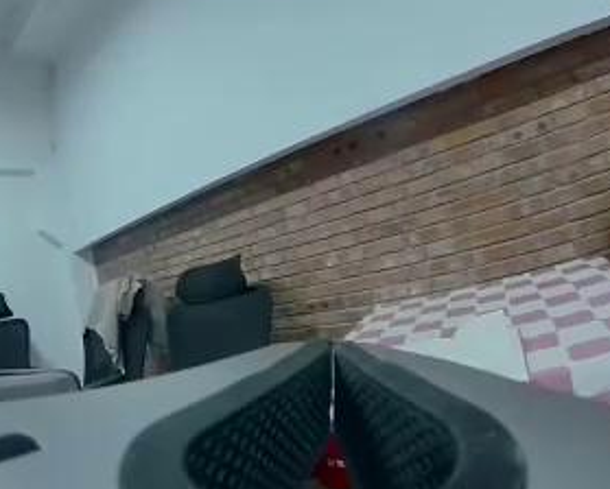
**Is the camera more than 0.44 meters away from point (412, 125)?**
yes

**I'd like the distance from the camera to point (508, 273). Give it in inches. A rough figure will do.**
39 inches

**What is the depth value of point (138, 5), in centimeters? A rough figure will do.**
161 centimeters

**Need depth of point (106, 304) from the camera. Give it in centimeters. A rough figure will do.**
168 centimeters

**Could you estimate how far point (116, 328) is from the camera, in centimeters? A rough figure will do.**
161 centimeters

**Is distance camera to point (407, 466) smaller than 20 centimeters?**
yes

